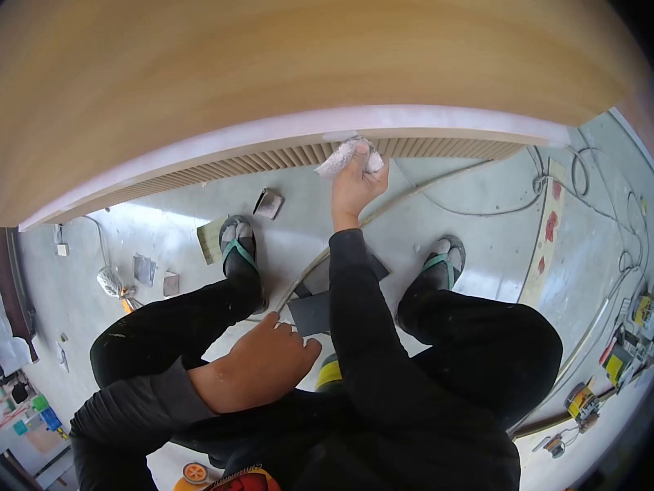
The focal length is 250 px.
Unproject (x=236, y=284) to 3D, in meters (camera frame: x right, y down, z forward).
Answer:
(-0.221, 0.097, 0.589)

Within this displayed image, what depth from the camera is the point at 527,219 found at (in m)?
0.57

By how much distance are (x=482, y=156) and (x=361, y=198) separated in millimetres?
419

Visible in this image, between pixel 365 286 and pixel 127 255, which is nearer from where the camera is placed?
pixel 365 286

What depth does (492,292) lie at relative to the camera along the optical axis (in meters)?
0.62

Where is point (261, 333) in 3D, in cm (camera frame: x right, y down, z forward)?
(-7.3, 10.1, 26.9)

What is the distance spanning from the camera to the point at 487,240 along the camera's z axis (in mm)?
601

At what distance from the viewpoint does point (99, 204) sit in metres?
0.66

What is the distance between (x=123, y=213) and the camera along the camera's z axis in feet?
2.22

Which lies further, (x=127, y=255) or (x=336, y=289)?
(x=127, y=255)

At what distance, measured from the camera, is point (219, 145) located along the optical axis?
33.7cm

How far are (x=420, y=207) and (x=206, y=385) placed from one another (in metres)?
0.59

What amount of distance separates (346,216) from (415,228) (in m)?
0.29

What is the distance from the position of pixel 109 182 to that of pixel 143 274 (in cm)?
45.3

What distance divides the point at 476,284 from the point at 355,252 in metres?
0.46

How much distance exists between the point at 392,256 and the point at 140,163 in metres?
0.60

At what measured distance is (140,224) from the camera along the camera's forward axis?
0.68 metres

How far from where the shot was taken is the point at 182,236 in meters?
0.67

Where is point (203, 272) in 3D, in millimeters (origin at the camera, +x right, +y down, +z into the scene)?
(-365, 81, 683)

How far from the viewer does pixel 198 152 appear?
0.34m

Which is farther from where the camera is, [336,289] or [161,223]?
[161,223]
